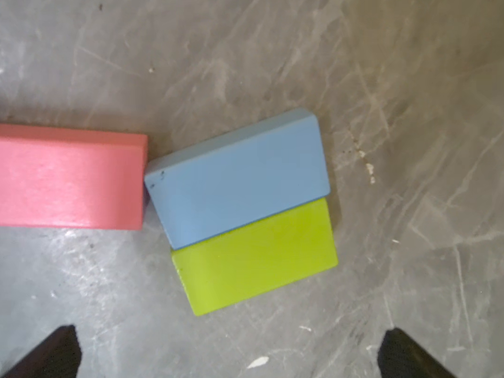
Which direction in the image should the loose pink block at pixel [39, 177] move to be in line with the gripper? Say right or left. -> right
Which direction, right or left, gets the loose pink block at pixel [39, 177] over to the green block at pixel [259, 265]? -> right
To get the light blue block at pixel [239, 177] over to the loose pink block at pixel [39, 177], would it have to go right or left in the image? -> left
